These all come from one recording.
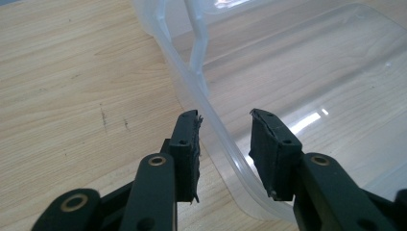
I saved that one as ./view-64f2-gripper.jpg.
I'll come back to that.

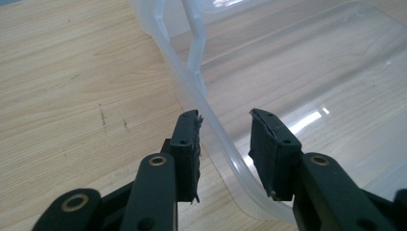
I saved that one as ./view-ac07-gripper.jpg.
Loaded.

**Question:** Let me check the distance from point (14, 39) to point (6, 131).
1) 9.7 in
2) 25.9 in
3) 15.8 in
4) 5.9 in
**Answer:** 4

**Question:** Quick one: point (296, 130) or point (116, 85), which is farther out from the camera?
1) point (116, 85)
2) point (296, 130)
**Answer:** 1

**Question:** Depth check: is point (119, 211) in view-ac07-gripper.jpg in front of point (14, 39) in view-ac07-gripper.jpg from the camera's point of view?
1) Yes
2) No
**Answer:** 1

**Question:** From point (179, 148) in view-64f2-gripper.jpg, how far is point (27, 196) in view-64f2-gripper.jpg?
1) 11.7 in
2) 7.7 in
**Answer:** 2

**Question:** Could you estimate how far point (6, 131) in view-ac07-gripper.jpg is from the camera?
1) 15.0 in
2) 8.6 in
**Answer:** 2

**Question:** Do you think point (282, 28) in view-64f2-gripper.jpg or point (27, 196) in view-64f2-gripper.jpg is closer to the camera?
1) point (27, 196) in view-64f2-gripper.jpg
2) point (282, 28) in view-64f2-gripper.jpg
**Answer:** 1

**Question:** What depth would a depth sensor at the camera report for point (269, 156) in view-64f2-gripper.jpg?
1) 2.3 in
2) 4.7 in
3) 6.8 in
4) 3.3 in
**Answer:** 4

